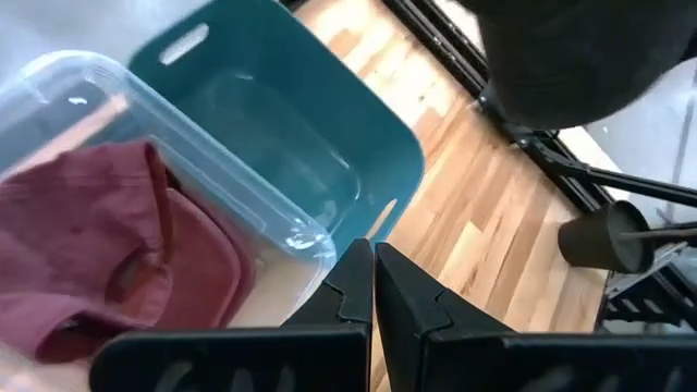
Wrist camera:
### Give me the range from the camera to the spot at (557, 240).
641 millimetres

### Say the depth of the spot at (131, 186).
295 millimetres

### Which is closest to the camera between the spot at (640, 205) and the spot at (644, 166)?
the spot at (640, 205)

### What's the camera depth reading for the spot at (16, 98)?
230 millimetres

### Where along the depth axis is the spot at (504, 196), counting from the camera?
611 millimetres

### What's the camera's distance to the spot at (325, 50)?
376 millimetres

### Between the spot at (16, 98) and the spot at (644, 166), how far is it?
3169 millimetres

